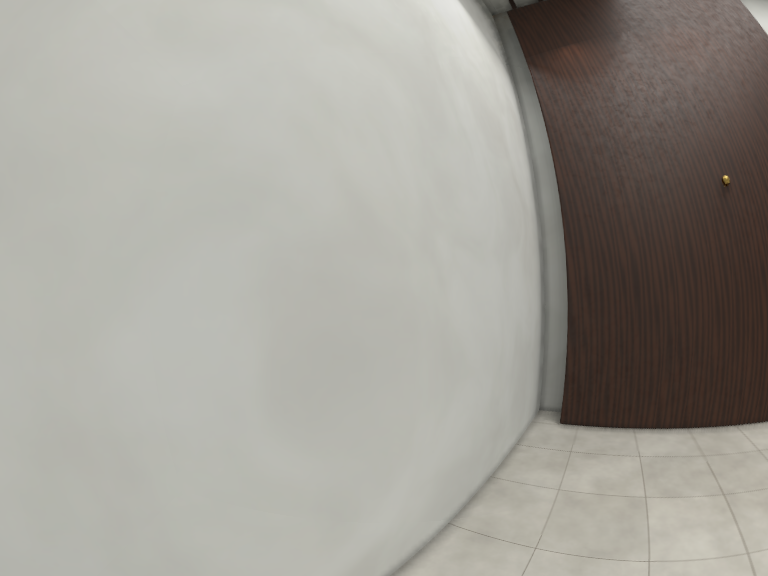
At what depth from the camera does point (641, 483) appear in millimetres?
559

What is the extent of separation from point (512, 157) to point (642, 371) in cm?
114.9

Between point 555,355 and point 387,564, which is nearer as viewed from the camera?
point 387,564

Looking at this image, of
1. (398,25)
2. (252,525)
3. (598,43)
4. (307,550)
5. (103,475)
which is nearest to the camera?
(103,475)

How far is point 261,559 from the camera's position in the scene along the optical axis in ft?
0.809

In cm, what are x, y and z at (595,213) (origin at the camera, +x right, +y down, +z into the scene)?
(101.7, -35.8, 115.8)

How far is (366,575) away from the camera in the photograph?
0.380 metres

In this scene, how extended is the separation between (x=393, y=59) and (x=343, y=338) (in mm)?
565

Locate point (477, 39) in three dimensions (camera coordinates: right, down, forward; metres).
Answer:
(0.460, -1.224, 1.065)

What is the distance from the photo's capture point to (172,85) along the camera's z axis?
0.205 metres

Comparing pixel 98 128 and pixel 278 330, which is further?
pixel 278 330

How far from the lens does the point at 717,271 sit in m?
0.730

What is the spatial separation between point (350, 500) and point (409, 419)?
6.96 inches

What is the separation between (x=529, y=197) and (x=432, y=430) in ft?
4.140

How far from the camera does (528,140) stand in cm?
156.4

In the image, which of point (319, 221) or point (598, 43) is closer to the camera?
point (319, 221)

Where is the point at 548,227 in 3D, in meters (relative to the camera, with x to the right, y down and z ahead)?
(0.930, -0.342, 1.494)

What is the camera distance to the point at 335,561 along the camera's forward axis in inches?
13.14

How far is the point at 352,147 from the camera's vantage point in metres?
0.408

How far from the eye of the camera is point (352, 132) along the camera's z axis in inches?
16.10

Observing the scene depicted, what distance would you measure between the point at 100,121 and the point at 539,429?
65.40 inches

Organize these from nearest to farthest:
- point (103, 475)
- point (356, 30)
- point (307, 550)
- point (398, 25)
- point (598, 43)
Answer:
point (103, 475)
point (307, 550)
point (356, 30)
point (398, 25)
point (598, 43)

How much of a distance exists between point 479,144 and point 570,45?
1.370 meters
